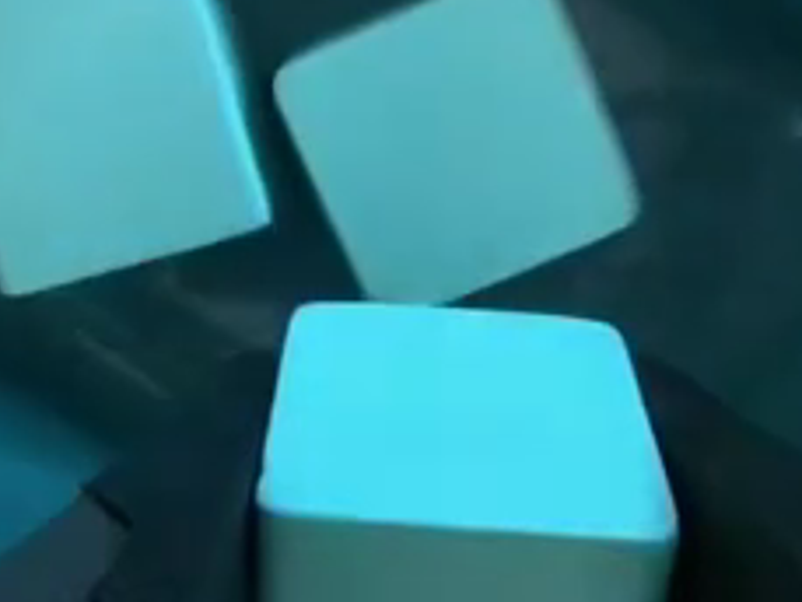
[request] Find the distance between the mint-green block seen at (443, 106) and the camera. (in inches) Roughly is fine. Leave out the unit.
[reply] 4
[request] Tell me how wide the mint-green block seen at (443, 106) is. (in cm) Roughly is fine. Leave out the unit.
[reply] 3
